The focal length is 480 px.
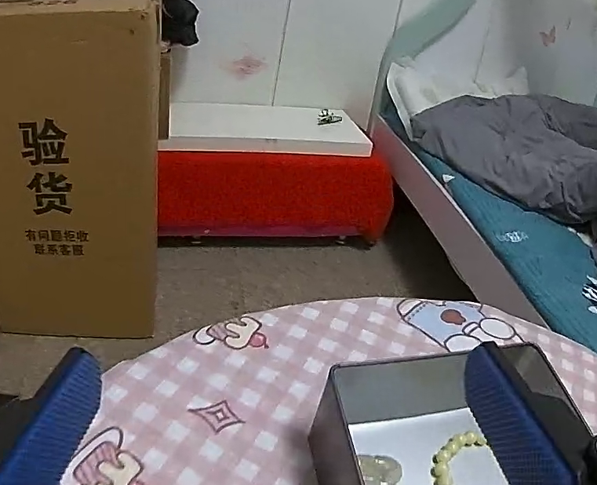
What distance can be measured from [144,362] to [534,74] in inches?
78.85

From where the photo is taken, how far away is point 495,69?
1.75 m

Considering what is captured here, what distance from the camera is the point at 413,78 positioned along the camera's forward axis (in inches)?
63.32

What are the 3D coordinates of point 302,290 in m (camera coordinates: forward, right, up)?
(1.493, 0.012, -0.148)

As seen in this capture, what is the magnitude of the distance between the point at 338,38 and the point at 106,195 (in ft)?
3.34

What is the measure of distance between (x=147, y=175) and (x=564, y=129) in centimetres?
131.2

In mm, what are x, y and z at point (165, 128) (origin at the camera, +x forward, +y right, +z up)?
(1360, -389, 334)

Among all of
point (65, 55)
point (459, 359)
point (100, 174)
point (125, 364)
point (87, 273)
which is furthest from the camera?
point (87, 273)

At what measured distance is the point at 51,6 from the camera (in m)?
0.75

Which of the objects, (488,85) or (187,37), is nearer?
(187,37)

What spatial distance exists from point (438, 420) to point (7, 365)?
113.4cm

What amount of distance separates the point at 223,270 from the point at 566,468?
1473mm

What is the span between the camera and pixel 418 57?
1653mm

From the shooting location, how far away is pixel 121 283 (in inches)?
44.38

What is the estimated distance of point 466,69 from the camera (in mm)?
1723

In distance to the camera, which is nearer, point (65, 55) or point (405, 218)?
point (65, 55)

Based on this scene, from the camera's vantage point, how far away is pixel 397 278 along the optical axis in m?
1.60

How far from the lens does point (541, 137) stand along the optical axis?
1.37 meters

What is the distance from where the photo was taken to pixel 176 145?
135.1cm

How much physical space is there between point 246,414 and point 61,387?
219mm

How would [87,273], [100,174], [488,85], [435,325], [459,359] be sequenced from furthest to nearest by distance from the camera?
[488,85] > [87,273] > [100,174] > [435,325] > [459,359]

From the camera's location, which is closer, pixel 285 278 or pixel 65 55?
pixel 65 55

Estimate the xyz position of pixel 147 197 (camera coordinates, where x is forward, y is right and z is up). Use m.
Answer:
(1.018, -0.328, 0.097)
